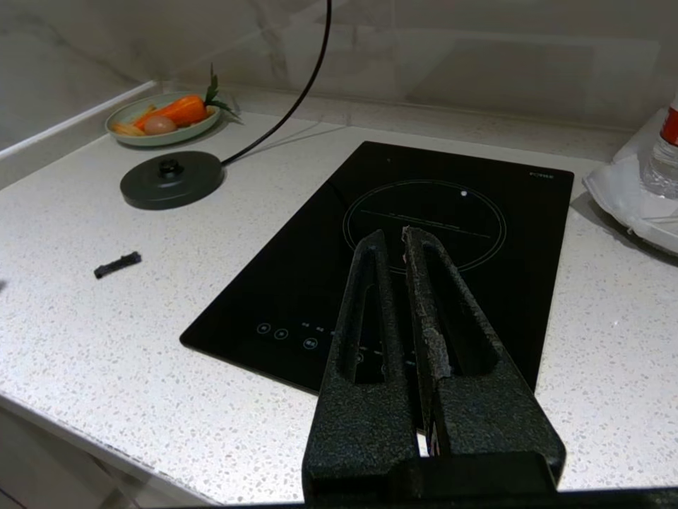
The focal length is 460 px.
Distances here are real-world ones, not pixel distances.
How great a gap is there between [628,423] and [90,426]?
0.419 m

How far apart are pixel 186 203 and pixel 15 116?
326 millimetres

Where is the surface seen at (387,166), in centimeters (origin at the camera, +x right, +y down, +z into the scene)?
(6.8, -12.4, 64.2)

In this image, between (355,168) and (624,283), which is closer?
(624,283)

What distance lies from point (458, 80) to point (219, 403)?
21.38 inches

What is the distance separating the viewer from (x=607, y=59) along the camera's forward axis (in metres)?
0.553

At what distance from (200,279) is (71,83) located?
0.500 metres

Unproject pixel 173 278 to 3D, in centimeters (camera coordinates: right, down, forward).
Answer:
(-18.0, 2.7, 50.6)

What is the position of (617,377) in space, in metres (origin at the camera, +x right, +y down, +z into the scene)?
(0.226, 0.100, 0.355)

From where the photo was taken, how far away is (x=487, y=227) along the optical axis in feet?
1.685

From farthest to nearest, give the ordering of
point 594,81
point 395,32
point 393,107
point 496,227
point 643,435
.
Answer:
1. point 393,107
2. point 395,32
3. point 594,81
4. point 496,227
5. point 643,435

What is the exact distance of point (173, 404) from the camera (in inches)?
15.07

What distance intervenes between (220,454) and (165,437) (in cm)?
4.9

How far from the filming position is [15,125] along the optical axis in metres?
0.710

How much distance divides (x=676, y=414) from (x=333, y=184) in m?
0.449

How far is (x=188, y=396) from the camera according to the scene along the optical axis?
0.387 m

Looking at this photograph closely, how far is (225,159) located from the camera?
0.696 metres

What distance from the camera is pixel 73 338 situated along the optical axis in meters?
0.451

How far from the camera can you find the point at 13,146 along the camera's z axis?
28.05 inches

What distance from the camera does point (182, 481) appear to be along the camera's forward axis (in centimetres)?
33.3

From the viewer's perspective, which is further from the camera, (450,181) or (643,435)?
(450,181)

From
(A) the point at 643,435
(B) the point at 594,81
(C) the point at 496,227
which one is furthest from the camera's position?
(B) the point at 594,81
